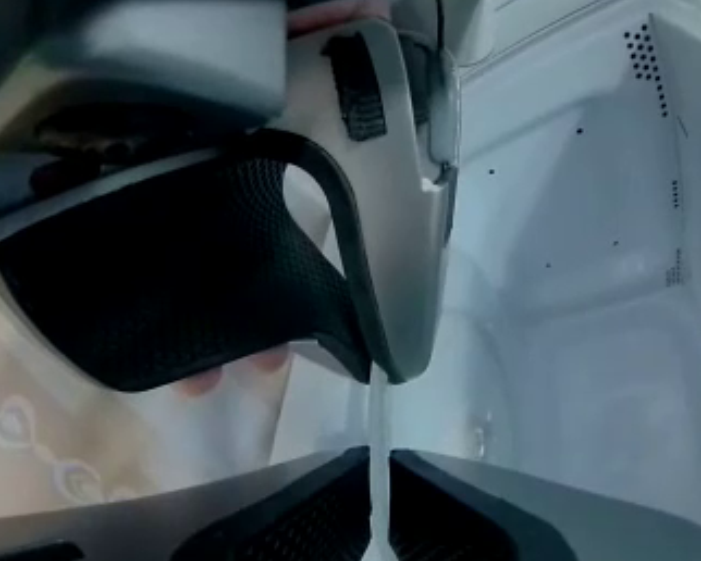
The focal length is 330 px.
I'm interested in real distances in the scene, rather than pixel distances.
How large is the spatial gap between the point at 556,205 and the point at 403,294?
0.641ft

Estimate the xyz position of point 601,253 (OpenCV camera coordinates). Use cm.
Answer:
(21.7, -2.5, 23.9)

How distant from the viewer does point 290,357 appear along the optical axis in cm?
17.0

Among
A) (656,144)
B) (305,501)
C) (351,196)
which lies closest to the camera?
(305,501)

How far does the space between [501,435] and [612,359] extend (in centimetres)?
13.5

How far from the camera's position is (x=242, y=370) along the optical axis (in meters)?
0.150

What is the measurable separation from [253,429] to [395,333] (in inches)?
3.55

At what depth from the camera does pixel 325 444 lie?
6.51 inches

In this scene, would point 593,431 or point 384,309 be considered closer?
point 384,309

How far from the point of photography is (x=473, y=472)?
0.064 metres

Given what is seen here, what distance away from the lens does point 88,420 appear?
0.326 ft

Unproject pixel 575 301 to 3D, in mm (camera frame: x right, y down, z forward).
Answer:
(226, 20, 288)

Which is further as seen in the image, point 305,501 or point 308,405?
point 308,405

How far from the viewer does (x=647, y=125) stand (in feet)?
0.472

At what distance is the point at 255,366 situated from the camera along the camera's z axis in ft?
0.510

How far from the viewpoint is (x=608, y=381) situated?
0.243m

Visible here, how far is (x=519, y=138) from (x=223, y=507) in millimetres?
236

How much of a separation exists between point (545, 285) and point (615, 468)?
18.0cm

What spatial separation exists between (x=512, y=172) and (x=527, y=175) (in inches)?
0.42

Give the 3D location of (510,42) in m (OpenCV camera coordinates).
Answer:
(0.089, -0.139, 0.153)

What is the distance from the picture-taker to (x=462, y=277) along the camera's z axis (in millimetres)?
251

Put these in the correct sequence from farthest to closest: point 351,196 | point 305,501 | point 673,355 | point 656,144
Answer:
1. point 673,355
2. point 656,144
3. point 351,196
4. point 305,501

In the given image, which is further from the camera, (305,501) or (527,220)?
(527,220)
